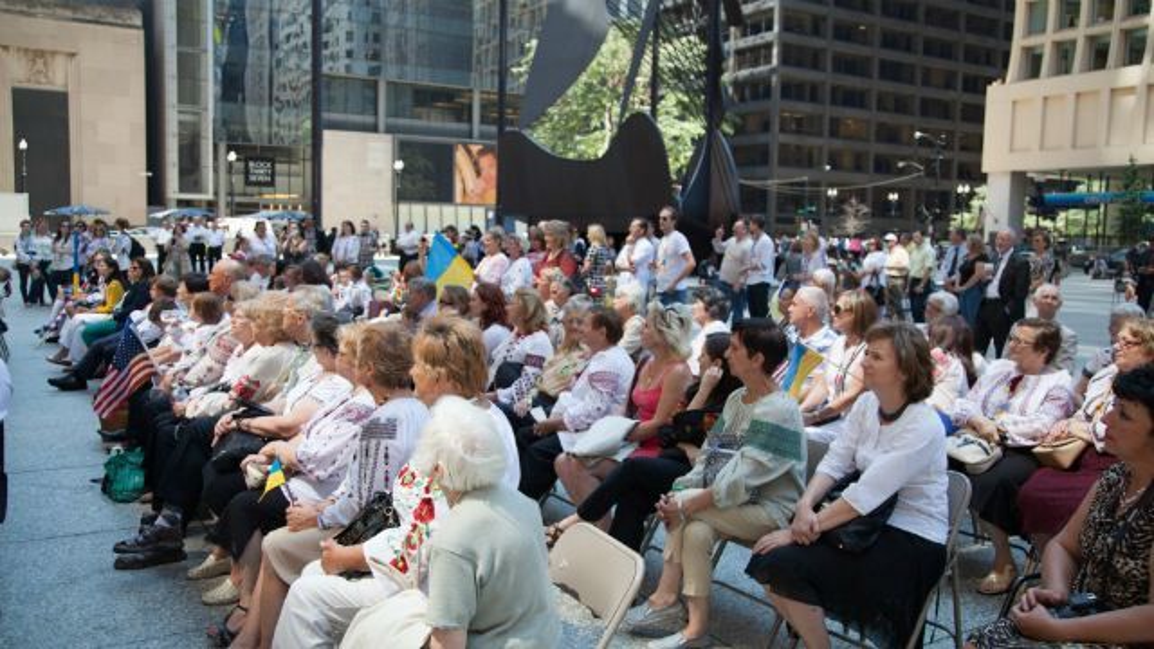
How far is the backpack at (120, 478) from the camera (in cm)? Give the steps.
Edges: (123, 447), (123, 503)
Actual size: about 34.3 cm
Apparent size = 503 - 447 = 56 px
Focal length: about 970 px
Distance from the camera = focal length * actual size / apparent size = 970 * 34.3 / 56 = 594.1 cm
